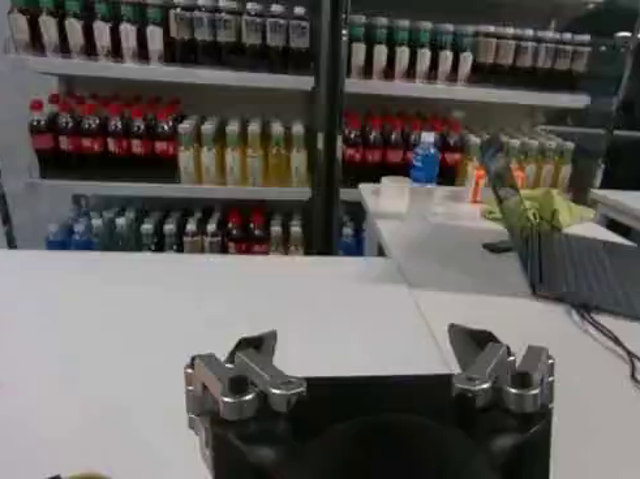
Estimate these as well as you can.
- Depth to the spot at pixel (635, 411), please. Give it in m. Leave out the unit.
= 0.424
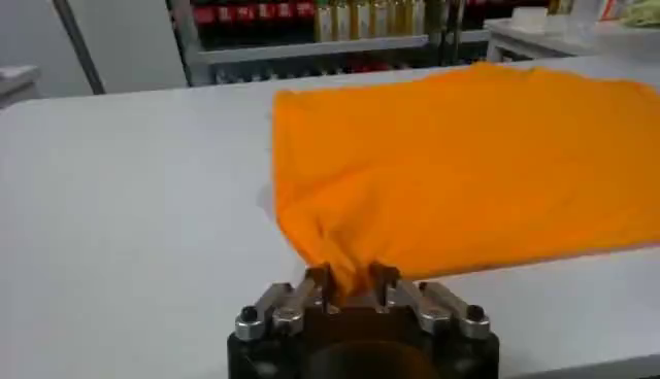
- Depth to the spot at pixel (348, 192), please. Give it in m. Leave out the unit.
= 0.300
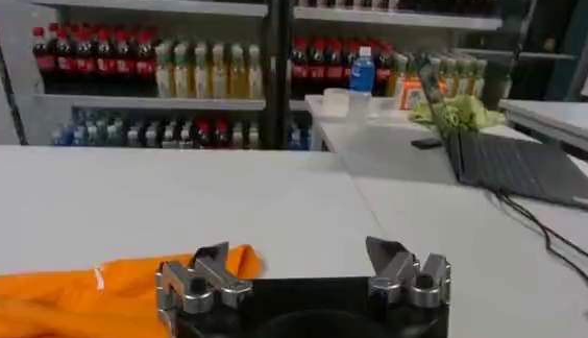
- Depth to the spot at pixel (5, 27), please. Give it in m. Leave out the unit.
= 1.180
